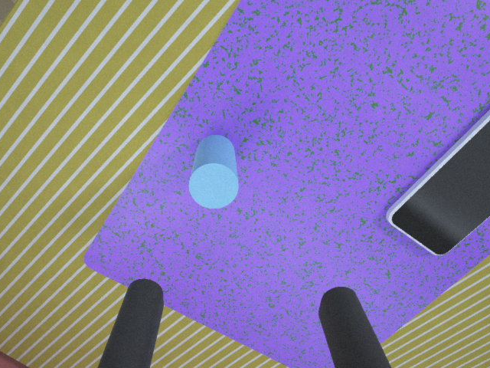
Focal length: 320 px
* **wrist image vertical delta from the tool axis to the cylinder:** up 0.5 inches
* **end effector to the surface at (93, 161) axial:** 6.3 inches
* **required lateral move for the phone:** right
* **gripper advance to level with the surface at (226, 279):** 6.1 inches
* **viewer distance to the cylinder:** 8.1 inches
